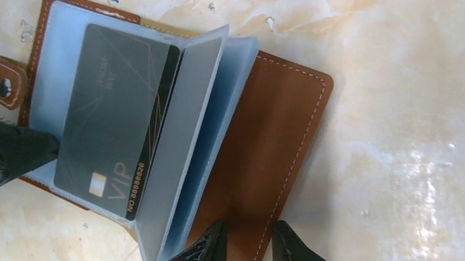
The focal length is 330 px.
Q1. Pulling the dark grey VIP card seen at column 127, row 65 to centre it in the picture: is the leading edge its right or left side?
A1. Right.

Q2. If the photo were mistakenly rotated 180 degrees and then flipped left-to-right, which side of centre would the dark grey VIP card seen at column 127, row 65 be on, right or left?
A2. Left.

